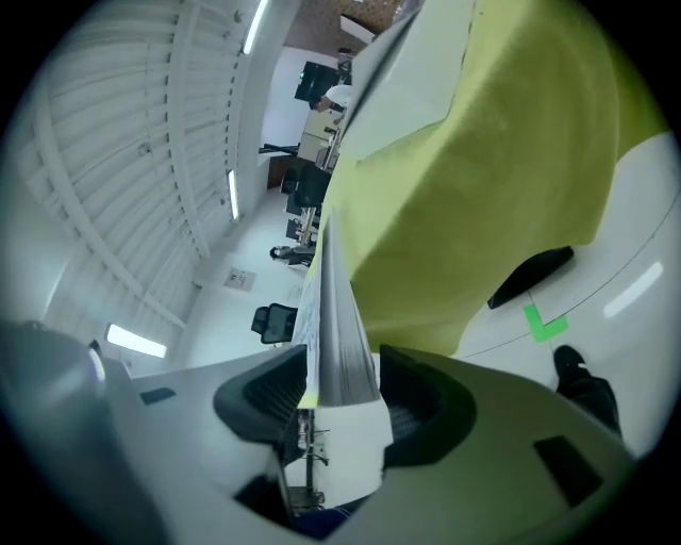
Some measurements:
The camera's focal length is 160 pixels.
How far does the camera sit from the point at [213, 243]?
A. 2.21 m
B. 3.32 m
B. 3.32 m
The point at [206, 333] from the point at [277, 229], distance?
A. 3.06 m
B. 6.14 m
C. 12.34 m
A. 3.06 m
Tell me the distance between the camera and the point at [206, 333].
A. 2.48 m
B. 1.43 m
A. 2.48 m
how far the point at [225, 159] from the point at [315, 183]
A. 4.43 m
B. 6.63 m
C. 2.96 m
C. 2.96 m
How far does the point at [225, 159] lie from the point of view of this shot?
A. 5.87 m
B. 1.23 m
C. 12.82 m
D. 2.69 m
D. 2.69 m
